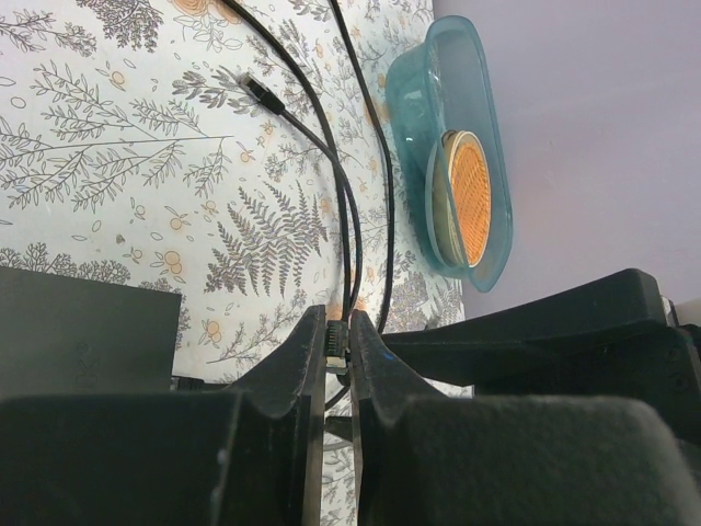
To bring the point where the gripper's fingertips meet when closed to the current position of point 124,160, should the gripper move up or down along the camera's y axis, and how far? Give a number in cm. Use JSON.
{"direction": "up", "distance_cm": 8.5}

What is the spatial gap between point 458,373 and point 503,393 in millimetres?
26

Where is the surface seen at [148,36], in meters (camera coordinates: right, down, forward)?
(-0.130, -0.155, 0.285)

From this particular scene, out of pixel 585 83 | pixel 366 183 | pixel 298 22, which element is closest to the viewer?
pixel 298 22

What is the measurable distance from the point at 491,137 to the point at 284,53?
0.417m

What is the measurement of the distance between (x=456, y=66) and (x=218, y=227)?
1.785 ft

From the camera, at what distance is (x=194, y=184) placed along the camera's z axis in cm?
30.9

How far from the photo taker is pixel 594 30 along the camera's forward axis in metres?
0.634

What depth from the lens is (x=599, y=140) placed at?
652 mm

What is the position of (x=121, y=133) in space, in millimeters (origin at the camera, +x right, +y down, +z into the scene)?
(-138, -84, 267)

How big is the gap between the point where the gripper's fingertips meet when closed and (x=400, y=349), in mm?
41

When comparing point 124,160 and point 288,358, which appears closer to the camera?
point 288,358

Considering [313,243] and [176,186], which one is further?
[313,243]

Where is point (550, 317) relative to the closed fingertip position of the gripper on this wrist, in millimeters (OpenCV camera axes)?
(80, 1, 11)

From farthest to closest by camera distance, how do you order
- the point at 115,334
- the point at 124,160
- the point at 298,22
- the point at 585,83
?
the point at 585,83, the point at 298,22, the point at 124,160, the point at 115,334

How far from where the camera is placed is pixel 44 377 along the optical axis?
20.4 centimetres

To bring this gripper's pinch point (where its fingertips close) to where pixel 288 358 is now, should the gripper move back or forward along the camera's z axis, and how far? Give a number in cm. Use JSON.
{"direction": "back", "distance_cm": 5.2}

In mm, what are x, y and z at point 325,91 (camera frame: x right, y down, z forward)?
(-17, -183, 446)

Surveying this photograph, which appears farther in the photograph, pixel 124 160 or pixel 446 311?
pixel 446 311

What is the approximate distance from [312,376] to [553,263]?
71.4cm

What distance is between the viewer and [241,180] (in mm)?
346

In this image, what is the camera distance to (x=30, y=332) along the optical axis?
0.200 meters

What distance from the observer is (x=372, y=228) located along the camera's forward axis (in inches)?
19.99

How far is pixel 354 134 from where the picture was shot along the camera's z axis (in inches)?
19.16

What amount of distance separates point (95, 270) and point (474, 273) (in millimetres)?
513

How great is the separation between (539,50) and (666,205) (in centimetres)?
30.5

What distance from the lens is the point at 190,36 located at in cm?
31.2
